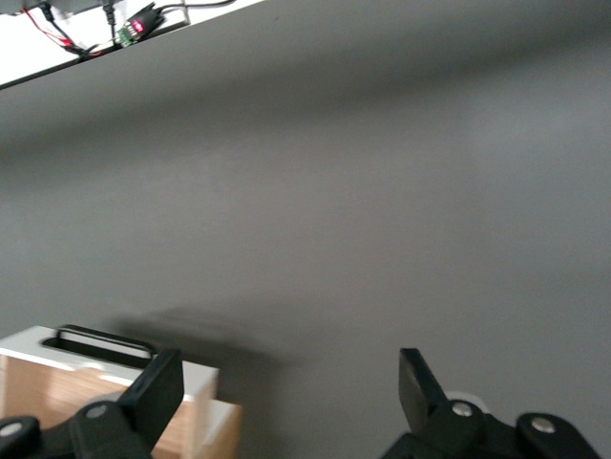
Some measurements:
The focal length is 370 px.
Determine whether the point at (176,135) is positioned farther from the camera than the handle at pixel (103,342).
yes
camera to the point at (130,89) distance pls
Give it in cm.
approximately 63.8 centimeters
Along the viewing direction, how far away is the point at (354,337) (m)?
approximately 0.634 meters
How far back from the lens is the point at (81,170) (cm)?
approximately 67.5 centimeters
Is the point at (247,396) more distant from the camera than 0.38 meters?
yes
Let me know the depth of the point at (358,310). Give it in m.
approximately 0.627 meters
